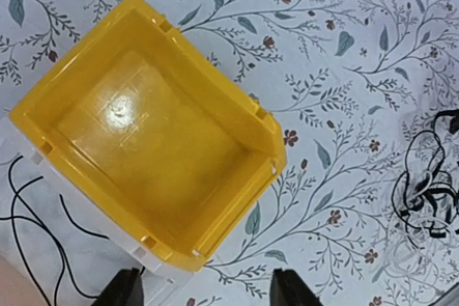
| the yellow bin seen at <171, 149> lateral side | Left |
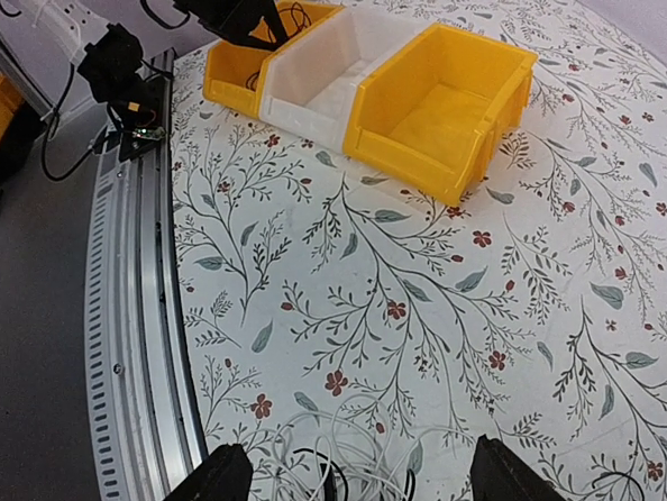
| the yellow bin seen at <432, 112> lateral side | Right |
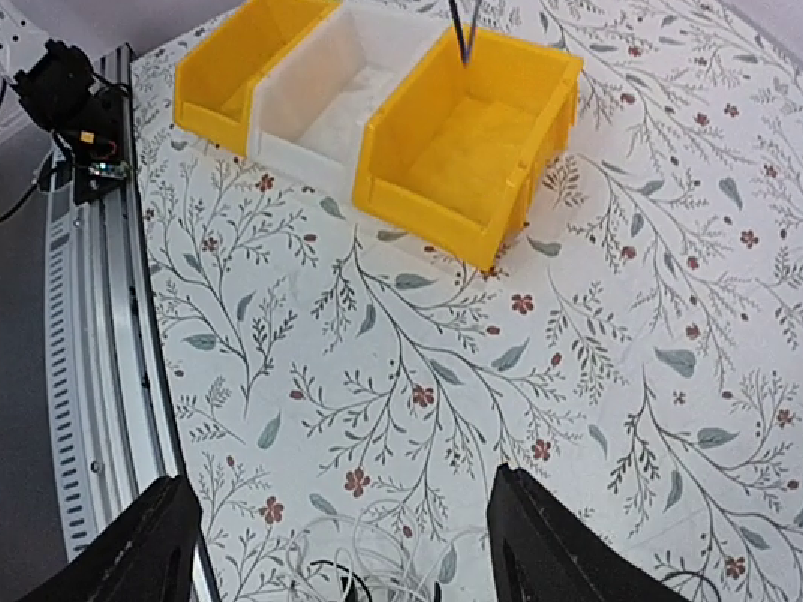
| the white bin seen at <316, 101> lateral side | Left |
